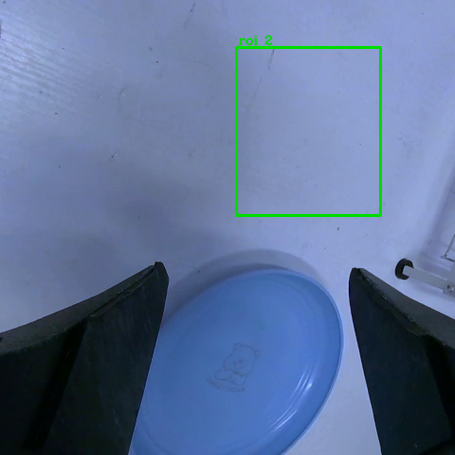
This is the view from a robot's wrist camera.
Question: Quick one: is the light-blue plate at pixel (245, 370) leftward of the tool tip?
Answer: Yep.

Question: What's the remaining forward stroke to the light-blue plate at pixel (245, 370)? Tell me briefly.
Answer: Something like 3 centimeters.

